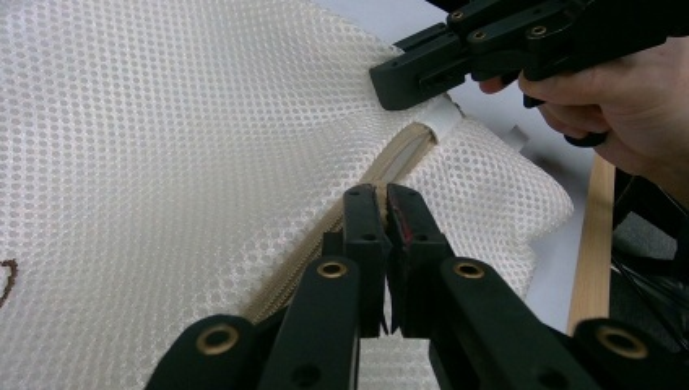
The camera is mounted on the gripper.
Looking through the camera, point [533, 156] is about 261 mm away.
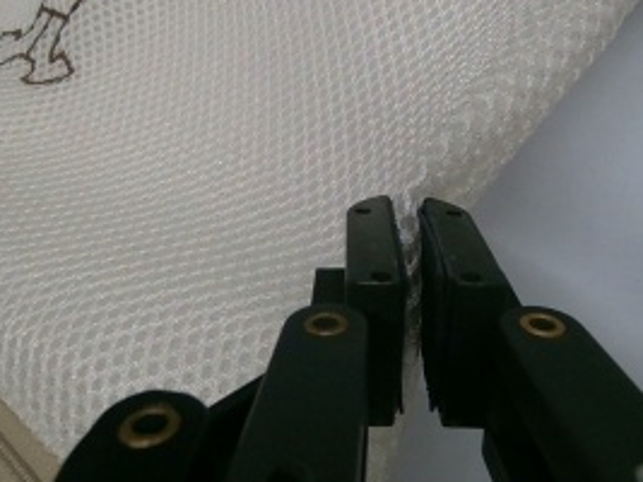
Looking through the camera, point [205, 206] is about 151 mm away.
